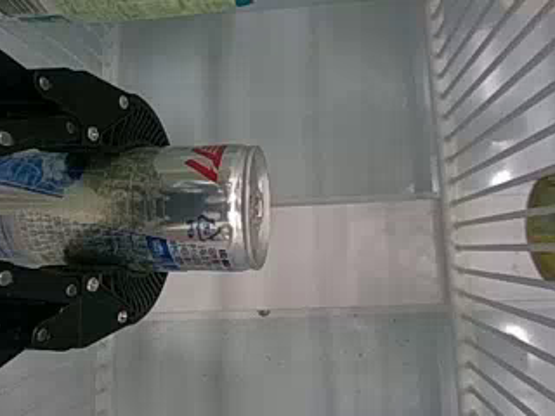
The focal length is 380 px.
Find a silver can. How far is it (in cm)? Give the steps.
Position in the image: (150, 210)
Endpoints: (123, 155), (123, 264)
Apparent size = 264 - 155 = 109 px
Real size ≈ 4.2 cm
Depth = focal length * real size / apparent size = 380 * 4.2 / 109 = 14.6 cm
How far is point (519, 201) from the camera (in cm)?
27.8
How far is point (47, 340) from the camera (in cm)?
10.9
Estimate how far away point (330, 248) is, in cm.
30.5
